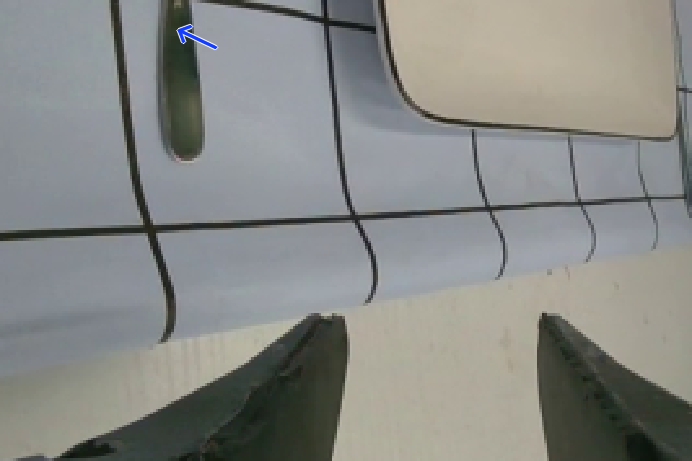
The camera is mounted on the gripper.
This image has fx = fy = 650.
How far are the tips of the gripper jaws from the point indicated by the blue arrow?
The distance separating the point indicated by the blue arrow from the fingertips is 14.5 centimeters.

